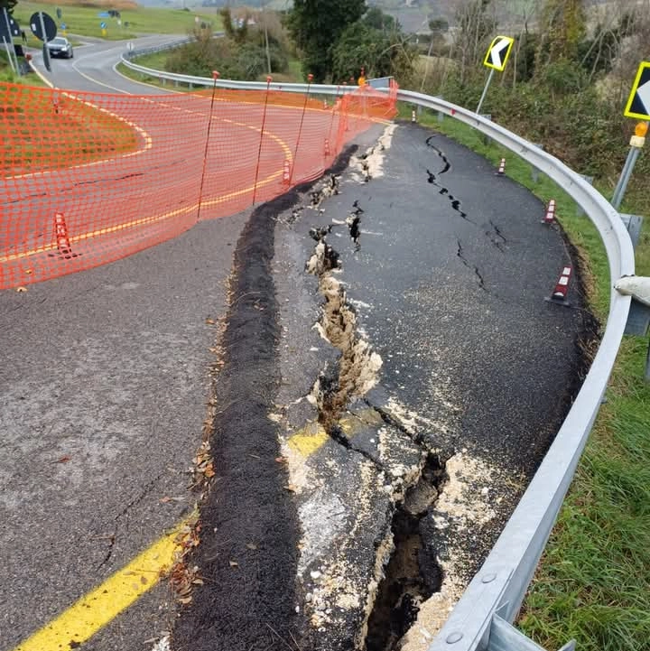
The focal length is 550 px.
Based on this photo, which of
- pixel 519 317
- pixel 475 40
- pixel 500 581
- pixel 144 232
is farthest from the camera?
pixel 475 40

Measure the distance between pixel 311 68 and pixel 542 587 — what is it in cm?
2763

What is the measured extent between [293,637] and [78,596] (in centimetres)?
92

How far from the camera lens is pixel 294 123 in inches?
623

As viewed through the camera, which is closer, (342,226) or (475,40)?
(342,226)

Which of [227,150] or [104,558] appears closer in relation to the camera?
[104,558]

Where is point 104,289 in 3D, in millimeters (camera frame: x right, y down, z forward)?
(-2042, -334, 5090)

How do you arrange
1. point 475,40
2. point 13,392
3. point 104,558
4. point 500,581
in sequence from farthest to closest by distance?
1. point 475,40
2. point 13,392
3. point 104,558
4. point 500,581

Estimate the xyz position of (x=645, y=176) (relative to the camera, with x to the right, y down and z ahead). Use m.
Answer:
(5.94, -2.76, 10.18)

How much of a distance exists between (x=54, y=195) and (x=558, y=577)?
7.23 metres

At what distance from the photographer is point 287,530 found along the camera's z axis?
2.66 m

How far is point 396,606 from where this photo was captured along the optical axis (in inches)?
97.4

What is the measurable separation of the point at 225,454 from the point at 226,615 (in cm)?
100

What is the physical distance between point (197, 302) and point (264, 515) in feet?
8.72

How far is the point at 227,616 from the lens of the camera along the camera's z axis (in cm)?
222

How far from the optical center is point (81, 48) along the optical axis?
4181 centimetres

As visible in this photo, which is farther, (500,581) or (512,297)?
(512,297)

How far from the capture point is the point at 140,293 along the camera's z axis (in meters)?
5.04

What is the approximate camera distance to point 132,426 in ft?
10.9

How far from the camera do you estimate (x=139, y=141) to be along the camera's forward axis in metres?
12.2

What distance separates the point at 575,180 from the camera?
7.72m

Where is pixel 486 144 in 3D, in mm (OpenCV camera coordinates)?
(3794, -4273, 12953)

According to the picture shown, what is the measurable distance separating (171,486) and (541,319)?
3.54m
